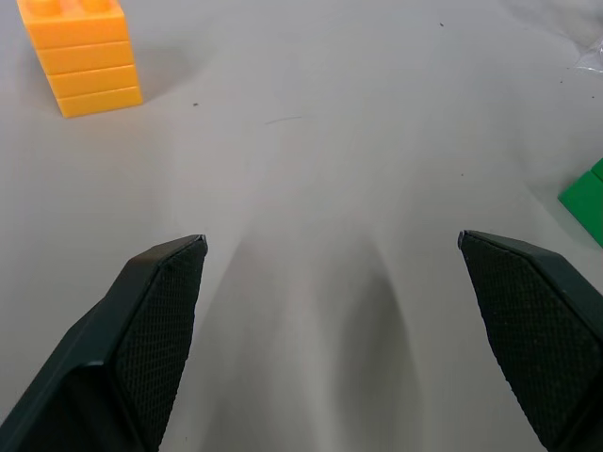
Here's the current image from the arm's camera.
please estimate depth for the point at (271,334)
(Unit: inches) 4.3 in
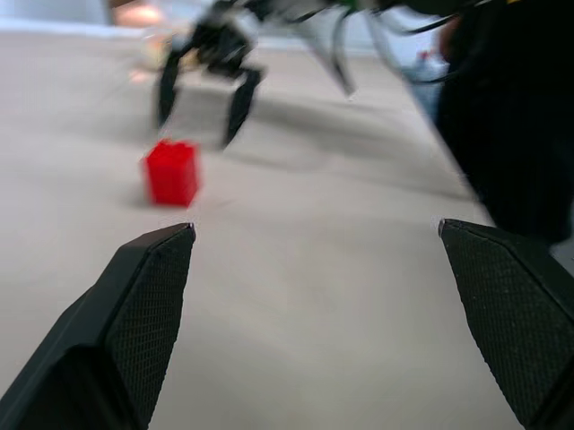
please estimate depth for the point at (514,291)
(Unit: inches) 2.7 in
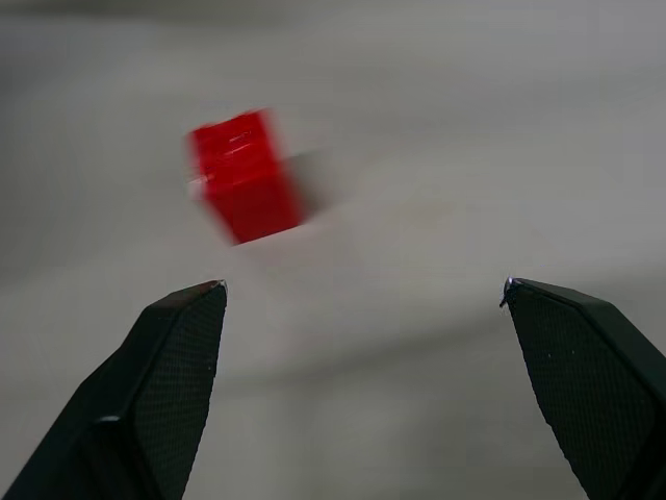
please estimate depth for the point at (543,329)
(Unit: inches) 3.3 in
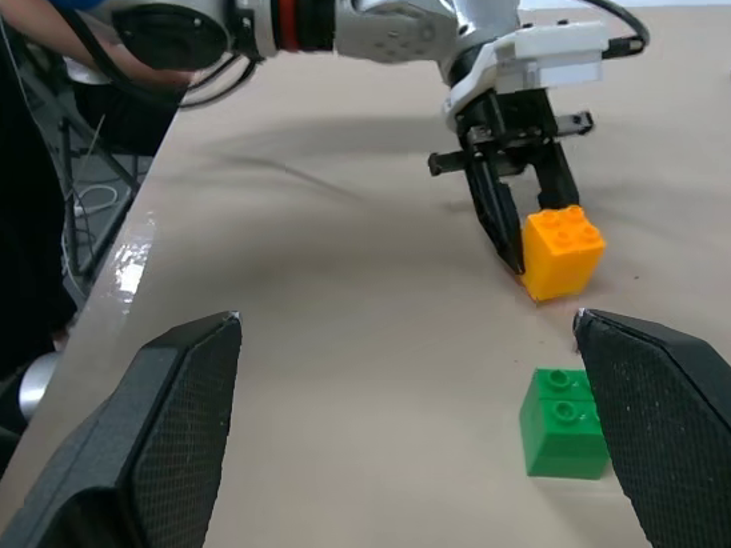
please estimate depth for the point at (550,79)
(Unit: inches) 9.9 in
